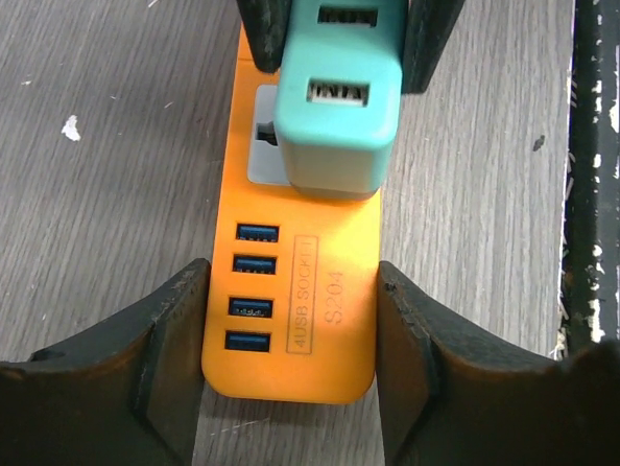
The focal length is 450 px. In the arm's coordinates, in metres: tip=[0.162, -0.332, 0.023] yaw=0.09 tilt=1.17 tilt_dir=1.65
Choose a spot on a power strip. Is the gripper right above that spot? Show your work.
Power strip: pixel (291, 299)
Spot straight below the gripper: (288, 272)
Error right in the image ≈ 0.001 m
Error up in the image ≈ -0.011 m
Image right, in the arm's axes = (cos(yaw), sin(yaw)) = (cos(0.09), sin(0.09)) = (0.996, 0.090)
Image up, in the arm's axes = (-sin(yaw), cos(yaw)) = (-0.090, 0.996)
Move = error right · image right + error up · image up = 0.001 · (0.996, 0.090) + (-0.011) · (-0.090, 0.996) = (0.002, -0.011) m
New position = tip + move = (0.162, -0.332) + (0.002, -0.011) = (0.164, -0.343) m
Distance to move = √(0.002² + (-0.011)²) = 0.011 m
Lined up (within 0.02 m)? 0.011 < 0.02, so yes
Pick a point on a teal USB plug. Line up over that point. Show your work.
Teal USB plug: pixel (337, 100)
Spot straight below the gripper: (288, 272)
Error right in the image ≈ 0.010 m
Error up in the image ≈ 0.024 m
Image right, in the arm's axes = (cos(yaw), sin(yaw)) = (cos(0.09), sin(0.09)) = (0.996, 0.090)
Image up, in the arm's axes = (-sin(yaw), cos(yaw)) = (-0.090, 0.996)
Move = error right · image right + error up · image up = 0.010 · (0.996, 0.090) + 0.024 · (-0.090, 0.996) = (0.008, 0.025) m
New position = tip + move = (0.162, -0.332) + (0.008, 0.025) = (0.170, -0.307) m
Distance to move = √(0.008² + 0.025²) = 0.026 m
Lined up already (within 0.02 m)? 0.026 ≥ 0.02, so no
